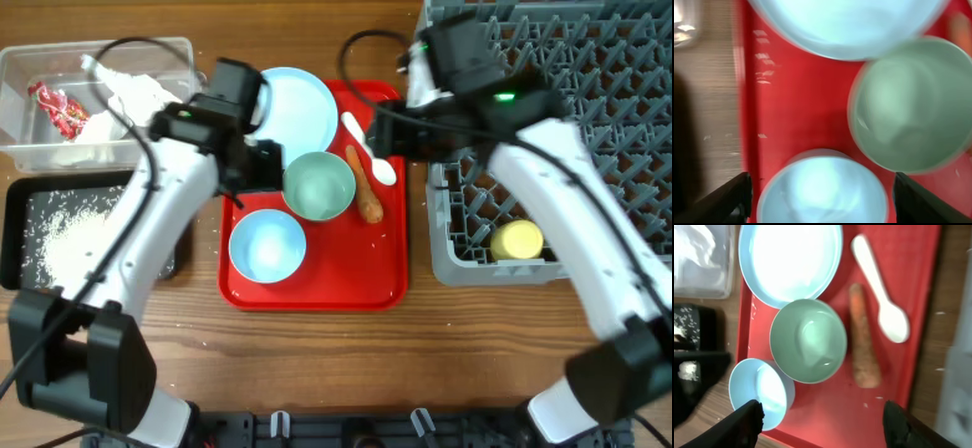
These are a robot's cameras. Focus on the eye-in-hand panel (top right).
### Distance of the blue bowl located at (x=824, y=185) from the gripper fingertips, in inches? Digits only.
5.6

